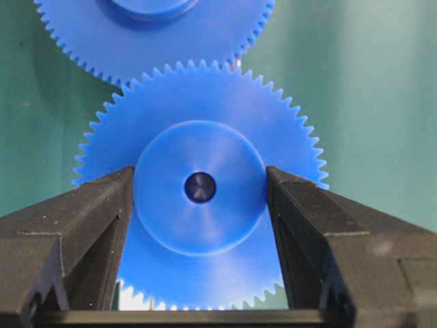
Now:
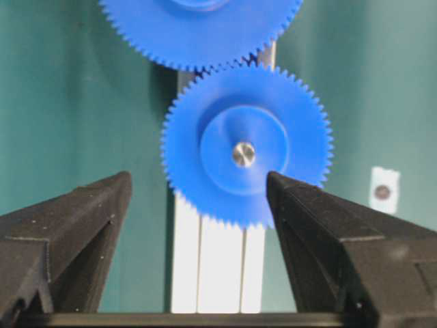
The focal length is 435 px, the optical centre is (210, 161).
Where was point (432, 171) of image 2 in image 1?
out of view
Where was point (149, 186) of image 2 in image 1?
hidden
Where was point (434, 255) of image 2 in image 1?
on the gripper
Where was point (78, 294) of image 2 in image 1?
on the gripper
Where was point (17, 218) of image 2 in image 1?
on the gripper
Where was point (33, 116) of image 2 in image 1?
out of view
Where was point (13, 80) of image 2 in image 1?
out of view
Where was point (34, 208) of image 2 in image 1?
on the gripper
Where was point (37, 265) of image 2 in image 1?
on the gripper
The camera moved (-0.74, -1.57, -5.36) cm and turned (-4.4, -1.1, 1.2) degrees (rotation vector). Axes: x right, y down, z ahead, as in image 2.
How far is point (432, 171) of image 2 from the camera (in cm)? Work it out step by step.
Same point in image 1: out of view, so can't triangulate
Depth ≈ 29.1 cm
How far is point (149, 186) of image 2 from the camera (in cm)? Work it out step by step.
Same point in image 1: hidden, so can't triangulate
Depth ≈ 29.9 cm
